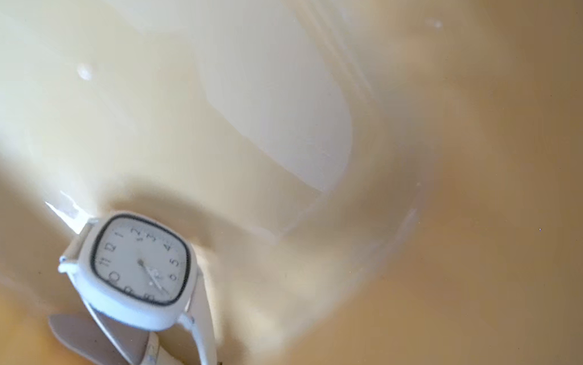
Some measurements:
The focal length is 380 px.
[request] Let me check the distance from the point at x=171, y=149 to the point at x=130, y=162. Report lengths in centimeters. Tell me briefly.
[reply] Measured in 3D, the distance from the point at x=171, y=149 to the point at x=130, y=162 is 1.4 cm.
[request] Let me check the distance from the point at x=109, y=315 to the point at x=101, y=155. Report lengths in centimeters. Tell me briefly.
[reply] Measured in 3D, the distance from the point at x=109, y=315 to the point at x=101, y=155 is 4.6 cm.
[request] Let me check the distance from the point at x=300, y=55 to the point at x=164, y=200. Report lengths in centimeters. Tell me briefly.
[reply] Measured in 3D, the distance from the point at x=300, y=55 to the point at x=164, y=200 is 6.0 cm.
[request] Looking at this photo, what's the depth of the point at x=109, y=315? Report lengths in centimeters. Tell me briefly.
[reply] The point at x=109, y=315 sits 10.1 cm from the camera.
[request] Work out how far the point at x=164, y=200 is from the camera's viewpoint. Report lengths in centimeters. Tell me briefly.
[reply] The point at x=164, y=200 lies at roughly 12.2 cm from the camera.
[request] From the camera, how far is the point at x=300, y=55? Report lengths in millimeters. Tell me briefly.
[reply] The camera is separated from the point at x=300, y=55 by 122 mm.
